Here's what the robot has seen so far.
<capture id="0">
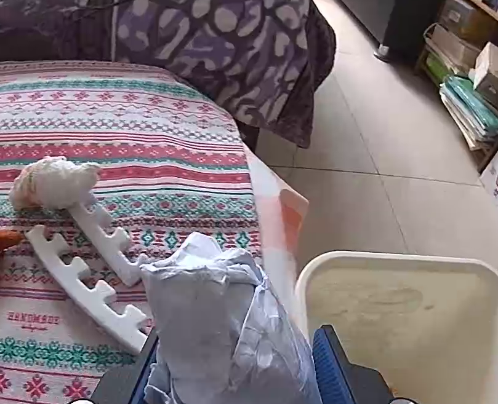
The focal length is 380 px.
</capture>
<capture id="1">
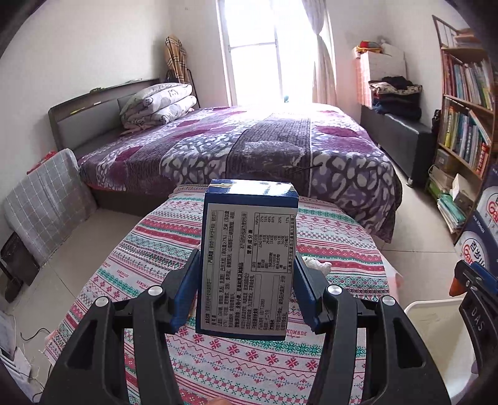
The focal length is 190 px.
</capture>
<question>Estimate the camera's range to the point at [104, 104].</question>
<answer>Roughly 1261 millimetres.</answer>
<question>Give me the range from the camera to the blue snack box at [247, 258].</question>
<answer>Estimated at 105 millimetres.</answer>
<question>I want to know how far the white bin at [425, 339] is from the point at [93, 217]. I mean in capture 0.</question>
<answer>It's about 378 millimetres.</answer>
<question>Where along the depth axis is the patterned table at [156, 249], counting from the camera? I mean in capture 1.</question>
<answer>It's 385 millimetres away.</answer>
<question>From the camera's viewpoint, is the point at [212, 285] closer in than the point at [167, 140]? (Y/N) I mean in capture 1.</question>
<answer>Y</answer>
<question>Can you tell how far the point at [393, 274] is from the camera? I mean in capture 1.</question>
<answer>I'd estimate 268 millimetres.</answer>
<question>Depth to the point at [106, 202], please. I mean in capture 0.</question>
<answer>Roughly 295 millimetres.</answer>
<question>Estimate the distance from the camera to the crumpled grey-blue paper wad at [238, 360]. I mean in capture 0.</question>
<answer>Around 85 millimetres.</answer>
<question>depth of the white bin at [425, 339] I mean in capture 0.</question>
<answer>It's about 391 millimetres away.</answer>
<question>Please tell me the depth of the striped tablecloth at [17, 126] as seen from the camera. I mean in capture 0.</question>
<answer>The camera is 331 millimetres from the striped tablecloth at [17, 126].</answer>
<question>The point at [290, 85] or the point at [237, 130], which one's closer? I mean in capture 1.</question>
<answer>The point at [237, 130] is the nearer one.</answer>
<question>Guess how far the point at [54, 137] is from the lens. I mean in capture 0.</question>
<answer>329 millimetres from the camera.</answer>
